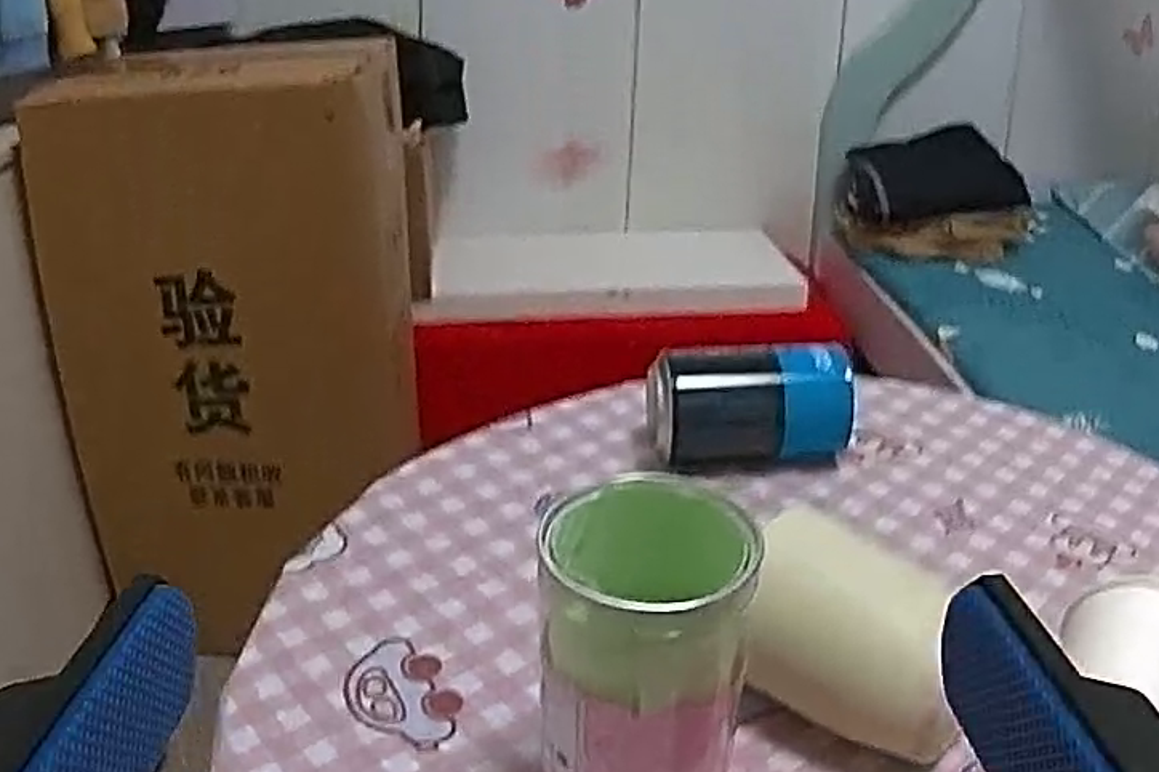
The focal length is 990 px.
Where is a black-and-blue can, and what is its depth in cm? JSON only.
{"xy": [751, 401], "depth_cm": 54.4}
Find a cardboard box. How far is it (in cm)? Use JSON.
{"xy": [231, 321], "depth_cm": 115.0}
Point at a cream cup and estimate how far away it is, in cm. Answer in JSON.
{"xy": [847, 657], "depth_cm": 35.2}
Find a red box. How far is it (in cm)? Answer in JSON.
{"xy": [567, 353], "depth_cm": 157.4}
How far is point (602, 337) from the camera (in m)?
1.57
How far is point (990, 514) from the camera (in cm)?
52.0
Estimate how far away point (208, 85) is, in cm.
103.2
